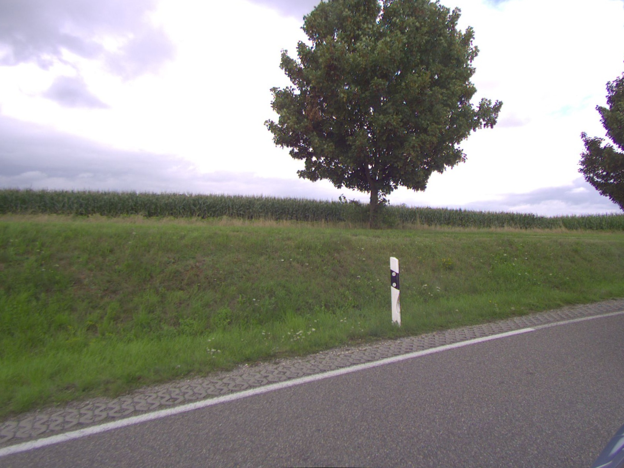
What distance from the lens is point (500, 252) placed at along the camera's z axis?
1048 cm

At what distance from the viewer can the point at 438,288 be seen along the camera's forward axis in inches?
331

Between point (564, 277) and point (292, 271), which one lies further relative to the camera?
point (564, 277)

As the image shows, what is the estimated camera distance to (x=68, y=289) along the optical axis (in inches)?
234

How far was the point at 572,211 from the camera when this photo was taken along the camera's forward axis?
39.9 m

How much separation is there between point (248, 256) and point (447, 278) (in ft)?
15.4

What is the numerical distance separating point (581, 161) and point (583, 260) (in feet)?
59.5

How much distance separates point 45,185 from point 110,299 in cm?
2216

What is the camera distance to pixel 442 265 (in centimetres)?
940

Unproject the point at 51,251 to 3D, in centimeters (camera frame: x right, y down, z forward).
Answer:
(-419, 27, 642)

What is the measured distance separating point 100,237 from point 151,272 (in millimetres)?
1299

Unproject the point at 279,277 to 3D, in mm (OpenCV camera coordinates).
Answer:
(-636, 824, 7661)

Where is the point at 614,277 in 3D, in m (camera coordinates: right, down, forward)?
(8.44, 1.16, 10.48)

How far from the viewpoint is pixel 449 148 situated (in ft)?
54.4

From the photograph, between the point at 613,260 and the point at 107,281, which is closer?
the point at 107,281

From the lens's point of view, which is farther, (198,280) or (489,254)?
(489,254)

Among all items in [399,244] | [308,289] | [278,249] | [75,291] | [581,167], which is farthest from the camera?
[581,167]

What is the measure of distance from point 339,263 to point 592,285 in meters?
6.77

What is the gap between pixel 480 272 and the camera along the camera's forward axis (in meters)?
9.53

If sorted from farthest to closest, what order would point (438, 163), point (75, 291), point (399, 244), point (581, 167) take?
1. point (581, 167)
2. point (438, 163)
3. point (399, 244)
4. point (75, 291)

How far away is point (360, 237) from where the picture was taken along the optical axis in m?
9.76

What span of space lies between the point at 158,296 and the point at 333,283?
329cm

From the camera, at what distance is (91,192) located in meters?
23.7
